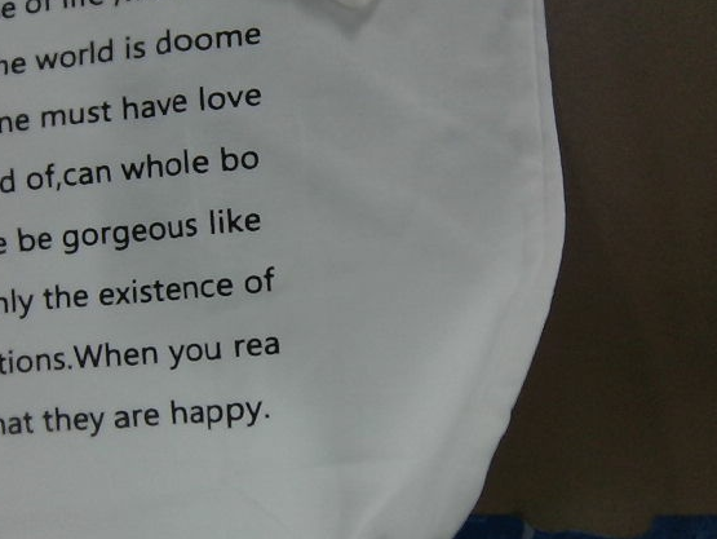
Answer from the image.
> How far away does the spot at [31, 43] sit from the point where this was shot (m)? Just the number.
0.227
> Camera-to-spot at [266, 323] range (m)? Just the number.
0.214
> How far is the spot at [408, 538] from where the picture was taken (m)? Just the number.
0.171
